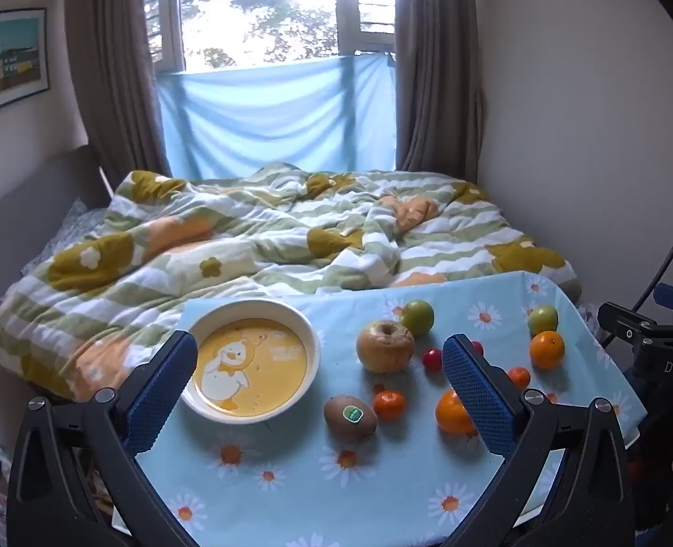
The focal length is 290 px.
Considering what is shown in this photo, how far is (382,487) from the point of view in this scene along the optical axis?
247mm

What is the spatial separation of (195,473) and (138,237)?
785 mm

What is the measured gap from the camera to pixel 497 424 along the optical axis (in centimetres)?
6.9

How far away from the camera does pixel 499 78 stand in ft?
3.11

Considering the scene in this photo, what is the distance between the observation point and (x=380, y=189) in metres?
1.14

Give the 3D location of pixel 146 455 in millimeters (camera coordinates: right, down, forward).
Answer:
(-232, 236, 251)

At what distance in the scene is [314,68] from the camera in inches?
48.43

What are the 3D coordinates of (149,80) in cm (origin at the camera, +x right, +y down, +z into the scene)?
(-89.9, -92.2, 94.8)

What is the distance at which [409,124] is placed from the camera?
1.33 m

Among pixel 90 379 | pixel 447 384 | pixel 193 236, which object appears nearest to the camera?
pixel 447 384

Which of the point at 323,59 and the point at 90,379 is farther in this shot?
the point at 323,59

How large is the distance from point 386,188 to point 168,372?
1218 mm

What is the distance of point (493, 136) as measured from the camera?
114.8 centimetres

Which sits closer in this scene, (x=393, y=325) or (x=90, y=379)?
(x=393, y=325)

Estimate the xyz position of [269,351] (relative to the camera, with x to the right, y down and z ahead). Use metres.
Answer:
(-0.092, 0.109, 0.387)

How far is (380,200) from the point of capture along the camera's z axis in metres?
1.02

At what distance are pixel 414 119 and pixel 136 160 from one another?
4.875 feet

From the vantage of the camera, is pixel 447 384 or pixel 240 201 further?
pixel 240 201

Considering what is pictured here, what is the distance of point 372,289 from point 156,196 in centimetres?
85.8

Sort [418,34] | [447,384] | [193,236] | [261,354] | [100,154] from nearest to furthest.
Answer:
1. [447,384]
2. [261,354]
3. [193,236]
4. [418,34]
5. [100,154]

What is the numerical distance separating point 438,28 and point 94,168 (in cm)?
194.4

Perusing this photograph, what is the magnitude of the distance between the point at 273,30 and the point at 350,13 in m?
0.42

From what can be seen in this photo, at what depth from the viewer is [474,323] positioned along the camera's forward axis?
1.381ft
